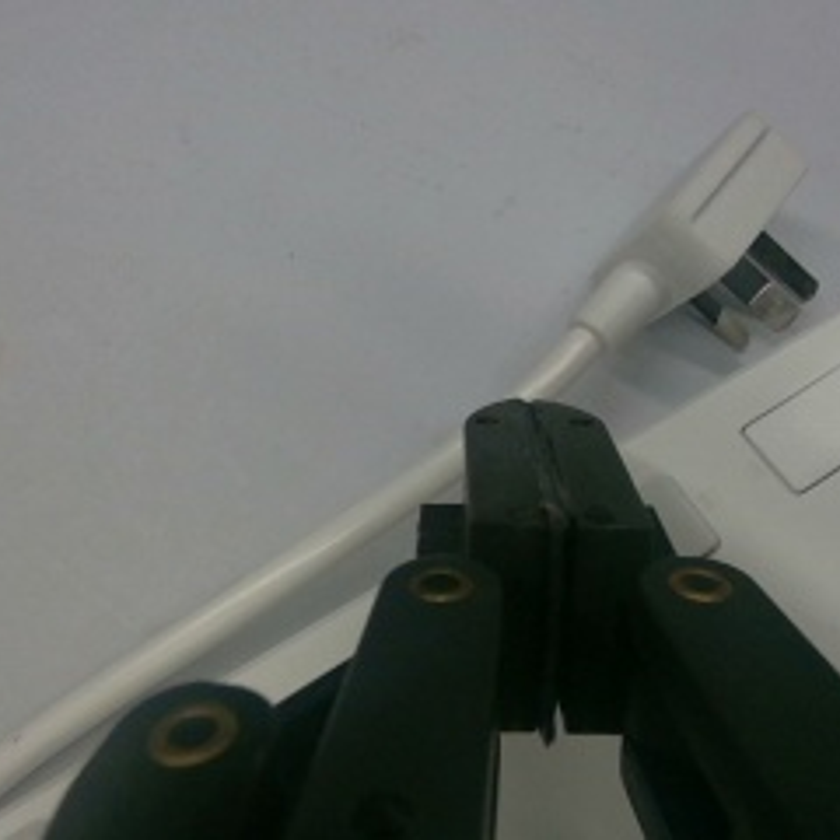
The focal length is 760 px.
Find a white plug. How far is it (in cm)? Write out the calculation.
Position in the image: (694, 232)
Edges: (599, 336), (784, 140)
Size in the image = sqrt((784 - 599)**2 + (336 - 140)**2) = 270 px
Real size ~ 5.1 cm
Distance = focal length * real size / size in the image = 760 * 5.1 / 270 = 14.4 cm
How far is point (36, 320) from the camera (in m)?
0.179
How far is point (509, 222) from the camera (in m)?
0.181
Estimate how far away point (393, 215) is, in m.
0.184
